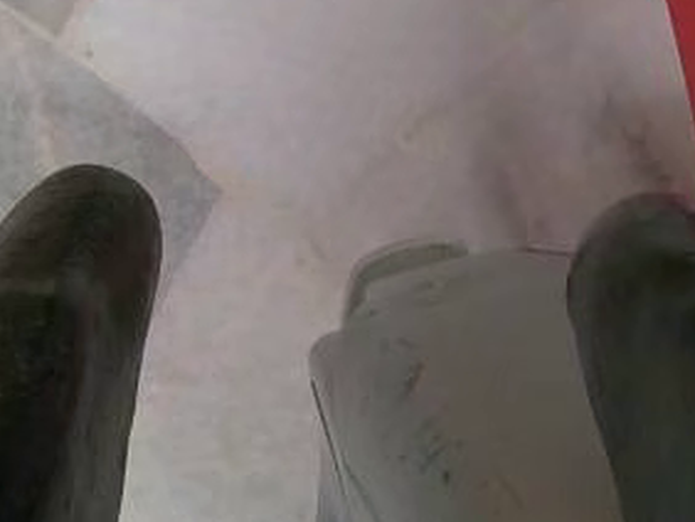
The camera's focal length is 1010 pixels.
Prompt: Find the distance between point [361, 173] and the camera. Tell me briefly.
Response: Roughly 546 millimetres from the viewpoint.

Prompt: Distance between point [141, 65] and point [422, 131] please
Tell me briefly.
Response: Just about 161 millimetres.

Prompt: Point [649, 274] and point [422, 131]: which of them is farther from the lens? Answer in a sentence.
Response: Point [422, 131] is more distant.

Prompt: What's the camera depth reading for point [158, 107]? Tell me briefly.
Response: Roughly 547 millimetres.

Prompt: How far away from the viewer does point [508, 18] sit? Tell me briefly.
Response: Approximately 564 millimetres.

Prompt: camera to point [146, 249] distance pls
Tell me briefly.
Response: 93 millimetres, roughly.

